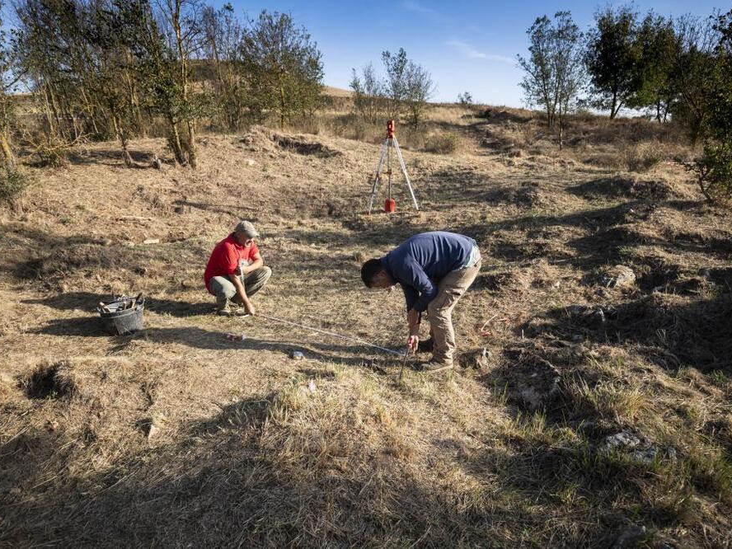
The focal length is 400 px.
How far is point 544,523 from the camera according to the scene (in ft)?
7.87

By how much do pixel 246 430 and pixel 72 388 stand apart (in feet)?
5.14

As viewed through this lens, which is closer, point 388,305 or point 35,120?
point 388,305

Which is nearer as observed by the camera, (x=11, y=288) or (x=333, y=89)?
(x=11, y=288)

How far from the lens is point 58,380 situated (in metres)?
3.34

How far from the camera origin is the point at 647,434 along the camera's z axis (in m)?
2.92

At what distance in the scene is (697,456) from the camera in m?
2.64

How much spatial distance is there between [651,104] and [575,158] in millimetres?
12484

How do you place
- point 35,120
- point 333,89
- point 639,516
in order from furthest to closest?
point 333,89
point 35,120
point 639,516

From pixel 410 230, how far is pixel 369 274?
5.38 m

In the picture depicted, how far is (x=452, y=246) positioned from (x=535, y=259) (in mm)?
3595

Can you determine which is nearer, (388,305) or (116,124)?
(388,305)

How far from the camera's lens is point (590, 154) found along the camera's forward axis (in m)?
15.7

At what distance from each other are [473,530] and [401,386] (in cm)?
152

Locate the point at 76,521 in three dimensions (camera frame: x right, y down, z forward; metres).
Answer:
(-1.72, 1.47, 2.38)

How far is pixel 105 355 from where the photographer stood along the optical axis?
4.07 m

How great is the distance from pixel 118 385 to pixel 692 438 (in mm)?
4435

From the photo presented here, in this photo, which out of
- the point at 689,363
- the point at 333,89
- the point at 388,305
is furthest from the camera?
the point at 333,89

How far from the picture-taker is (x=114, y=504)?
8.06 ft

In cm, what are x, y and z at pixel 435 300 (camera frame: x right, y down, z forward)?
(66, 25, 385)

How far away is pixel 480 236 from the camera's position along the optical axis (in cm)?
788

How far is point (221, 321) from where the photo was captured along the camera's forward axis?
512 cm

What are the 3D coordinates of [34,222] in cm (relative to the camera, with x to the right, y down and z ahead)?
(-664, -105, 802)
